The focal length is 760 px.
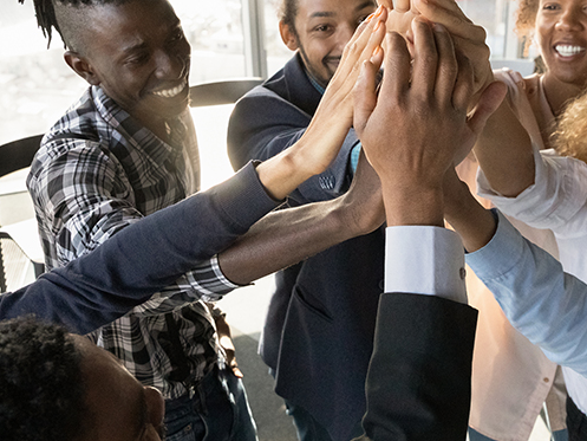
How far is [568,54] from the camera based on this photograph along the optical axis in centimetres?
212

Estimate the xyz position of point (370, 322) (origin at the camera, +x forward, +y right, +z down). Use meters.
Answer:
(1.83, 0.19, 0.25)

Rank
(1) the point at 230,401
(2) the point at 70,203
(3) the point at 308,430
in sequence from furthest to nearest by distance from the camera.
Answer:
1. (3) the point at 308,430
2. (1) the point at 230,401
3. (2) the point at 70,203

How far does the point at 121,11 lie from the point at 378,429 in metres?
1.02

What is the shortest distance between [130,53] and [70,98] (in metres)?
3.74

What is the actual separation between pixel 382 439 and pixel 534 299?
541 mm

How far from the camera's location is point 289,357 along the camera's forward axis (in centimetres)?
200

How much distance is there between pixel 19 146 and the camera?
11.4ft

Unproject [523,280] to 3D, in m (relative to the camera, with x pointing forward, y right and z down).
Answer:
(1.25, 0.39, 0.10)

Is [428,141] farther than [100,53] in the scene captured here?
No

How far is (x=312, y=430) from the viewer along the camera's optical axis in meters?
2.21

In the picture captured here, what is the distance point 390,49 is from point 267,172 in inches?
11.3

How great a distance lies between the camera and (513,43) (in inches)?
248

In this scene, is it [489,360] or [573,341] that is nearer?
[573,341]

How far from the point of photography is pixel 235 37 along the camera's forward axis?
5639 millimetres

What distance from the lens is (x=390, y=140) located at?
960 millimetres

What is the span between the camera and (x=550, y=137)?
80.1 inches

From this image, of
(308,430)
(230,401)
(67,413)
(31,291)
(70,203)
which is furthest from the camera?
(308,430)

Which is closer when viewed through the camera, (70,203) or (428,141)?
(428,141)

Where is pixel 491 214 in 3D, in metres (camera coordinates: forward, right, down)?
(1.23, 0.33, -0.01)

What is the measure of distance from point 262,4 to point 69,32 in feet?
13.5

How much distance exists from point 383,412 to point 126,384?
0.31 m

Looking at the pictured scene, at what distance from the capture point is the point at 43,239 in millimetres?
1573
